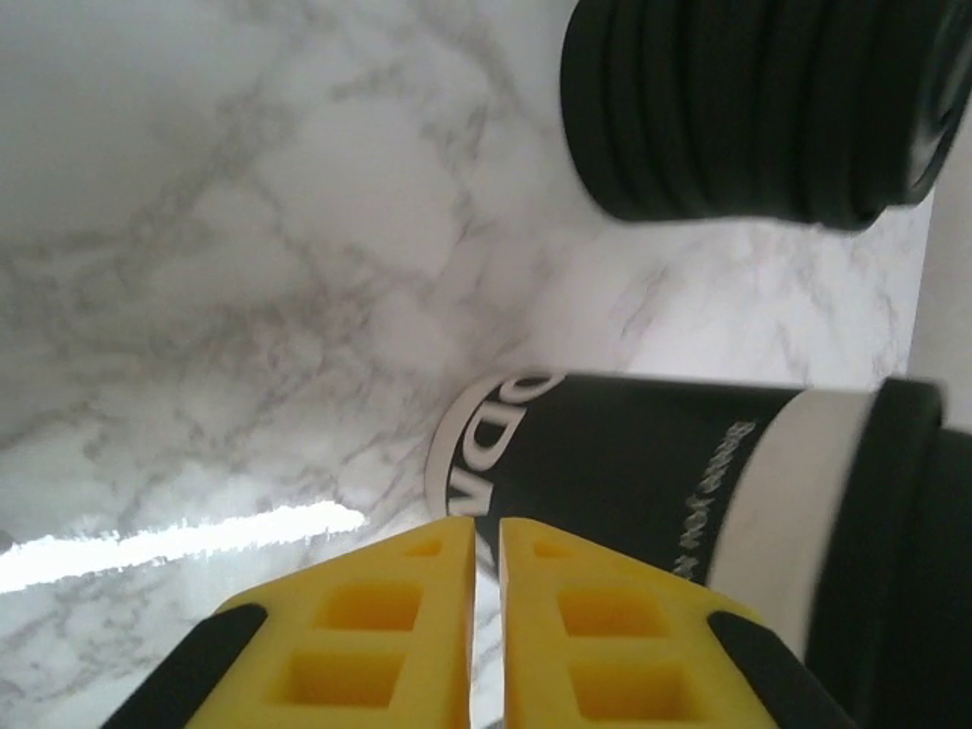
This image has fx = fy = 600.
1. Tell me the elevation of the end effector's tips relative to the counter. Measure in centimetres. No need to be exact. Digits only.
7
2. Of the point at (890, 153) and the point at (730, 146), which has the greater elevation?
point at (890, 153)
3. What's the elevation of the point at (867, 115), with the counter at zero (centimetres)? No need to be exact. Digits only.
9
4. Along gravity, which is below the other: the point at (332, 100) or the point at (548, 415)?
point at (332, 100)
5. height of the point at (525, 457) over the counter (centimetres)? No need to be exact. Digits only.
4
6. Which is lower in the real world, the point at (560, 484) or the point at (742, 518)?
point at (560, 484)
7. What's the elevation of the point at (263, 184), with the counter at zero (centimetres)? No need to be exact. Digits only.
0
